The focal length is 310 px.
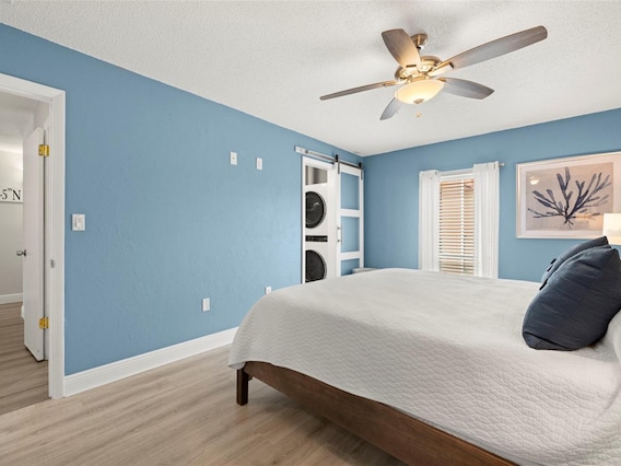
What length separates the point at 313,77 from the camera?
98.8 inches

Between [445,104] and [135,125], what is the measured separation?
2838 mm

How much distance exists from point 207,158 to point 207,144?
0.13 m

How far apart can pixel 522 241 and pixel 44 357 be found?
5030 millimetres

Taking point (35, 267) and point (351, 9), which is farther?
point (35, 267)

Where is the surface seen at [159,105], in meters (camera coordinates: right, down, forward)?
(-1.29, -1.08, 2.58)

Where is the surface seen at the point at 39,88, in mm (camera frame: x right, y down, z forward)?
(-1773, -949, 1949)

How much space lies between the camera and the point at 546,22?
6.25 feet

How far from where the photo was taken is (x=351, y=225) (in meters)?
4.99

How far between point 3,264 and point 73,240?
13.1 ft

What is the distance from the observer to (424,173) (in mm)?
4484

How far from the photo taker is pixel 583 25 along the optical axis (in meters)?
1.94

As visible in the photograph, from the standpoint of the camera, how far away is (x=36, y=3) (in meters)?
1.67

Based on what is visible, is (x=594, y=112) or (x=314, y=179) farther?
(x=314, y=179)

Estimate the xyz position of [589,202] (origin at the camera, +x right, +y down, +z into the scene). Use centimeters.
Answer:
(294, -32, 342)

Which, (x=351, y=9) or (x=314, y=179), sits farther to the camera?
(x=314, y=179)

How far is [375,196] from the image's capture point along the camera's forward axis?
16.7 feet

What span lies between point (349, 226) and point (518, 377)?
3930mm

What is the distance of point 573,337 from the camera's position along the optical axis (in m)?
1.13

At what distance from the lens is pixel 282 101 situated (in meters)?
2.99

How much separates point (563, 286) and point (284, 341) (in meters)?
1.29

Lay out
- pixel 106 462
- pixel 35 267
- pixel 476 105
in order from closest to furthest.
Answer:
pixel 106 462, pixel 35 267, pixel 476 105

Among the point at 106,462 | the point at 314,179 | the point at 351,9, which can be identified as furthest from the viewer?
the point at 314,179
